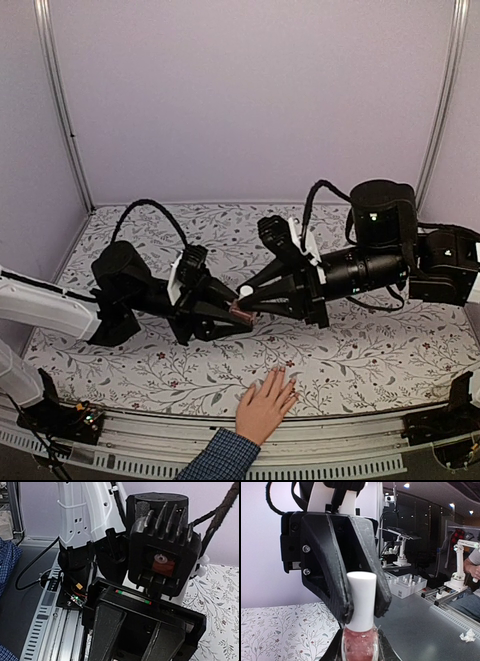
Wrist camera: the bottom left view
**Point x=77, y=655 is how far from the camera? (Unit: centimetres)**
~41.3 centimetres

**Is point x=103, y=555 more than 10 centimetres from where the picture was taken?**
Yes

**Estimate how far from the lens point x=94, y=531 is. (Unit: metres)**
~0.278 metres

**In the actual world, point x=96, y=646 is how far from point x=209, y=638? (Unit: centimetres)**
~44.9 centimetres

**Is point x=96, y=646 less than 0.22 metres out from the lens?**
Yes

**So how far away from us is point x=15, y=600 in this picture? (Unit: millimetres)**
~499 millimetres

